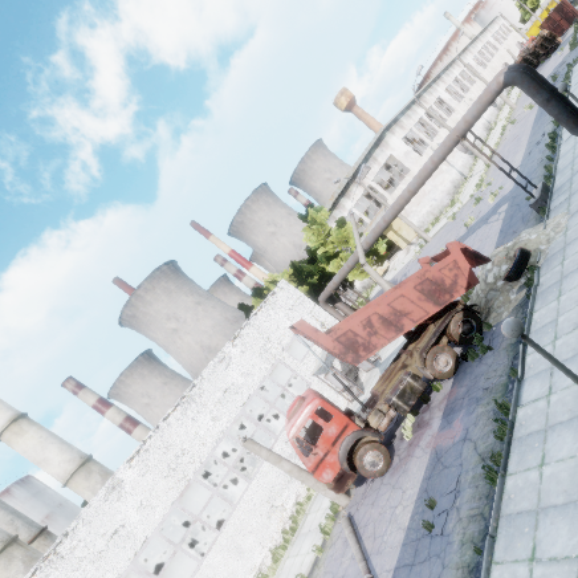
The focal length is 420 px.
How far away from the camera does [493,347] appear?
13535 mm

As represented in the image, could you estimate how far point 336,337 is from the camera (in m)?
14.5

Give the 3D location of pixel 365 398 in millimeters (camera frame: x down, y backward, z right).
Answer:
(6206, -22982, 4341)

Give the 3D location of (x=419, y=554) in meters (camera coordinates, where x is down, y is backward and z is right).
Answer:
(6.57, -9.57, 3.22)

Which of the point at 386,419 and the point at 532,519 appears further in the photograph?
the point at 386,419

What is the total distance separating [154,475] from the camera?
18846mm

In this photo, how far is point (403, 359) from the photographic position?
52.5 ft

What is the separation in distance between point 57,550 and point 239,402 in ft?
31.1

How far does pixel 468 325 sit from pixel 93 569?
1704 centimetres

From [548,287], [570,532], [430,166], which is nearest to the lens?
[570,532]

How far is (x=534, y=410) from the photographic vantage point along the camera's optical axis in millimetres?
9470

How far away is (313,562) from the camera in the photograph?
14.5 metres

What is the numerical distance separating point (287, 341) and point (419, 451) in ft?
43.5

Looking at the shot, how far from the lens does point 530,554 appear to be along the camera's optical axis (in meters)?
6.83

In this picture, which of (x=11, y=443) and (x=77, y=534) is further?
(x=11, y=443)

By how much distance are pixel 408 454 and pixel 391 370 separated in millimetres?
3318

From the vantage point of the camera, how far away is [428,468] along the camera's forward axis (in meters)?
11.9

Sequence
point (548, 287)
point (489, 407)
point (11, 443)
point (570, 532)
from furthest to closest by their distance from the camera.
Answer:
1. point (11, 443)
2. point (548, 287)
3. point (489, 407)
4. point (570, 532)

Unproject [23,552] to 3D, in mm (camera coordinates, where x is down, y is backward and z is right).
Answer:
(18738, -30455, -18606)

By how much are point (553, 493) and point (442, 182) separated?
39.2 meters

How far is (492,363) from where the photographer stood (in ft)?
42.2

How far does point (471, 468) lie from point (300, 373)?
593 inches

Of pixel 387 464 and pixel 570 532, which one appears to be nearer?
pixel 570 532
